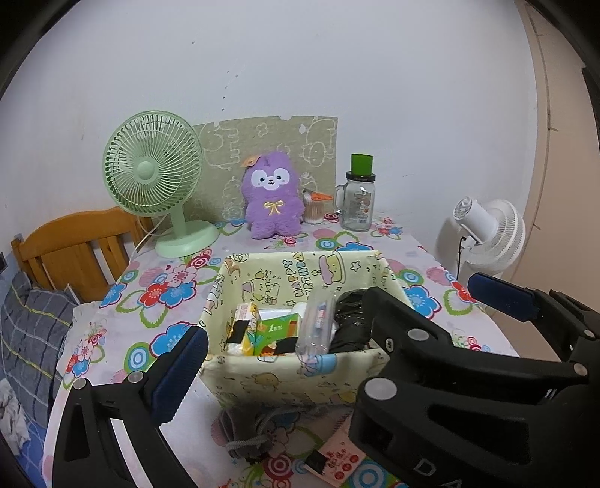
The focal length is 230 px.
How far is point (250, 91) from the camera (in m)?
0.47
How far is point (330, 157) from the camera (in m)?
0.60
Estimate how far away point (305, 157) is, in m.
0.59
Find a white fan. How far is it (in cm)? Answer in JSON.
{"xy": [494, 226], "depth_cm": 56.7}
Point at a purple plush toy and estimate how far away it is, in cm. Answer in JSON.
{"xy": [269, 185], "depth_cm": 51.5}
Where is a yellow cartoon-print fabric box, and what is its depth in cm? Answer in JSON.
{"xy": [273, 280], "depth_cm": 29.3}
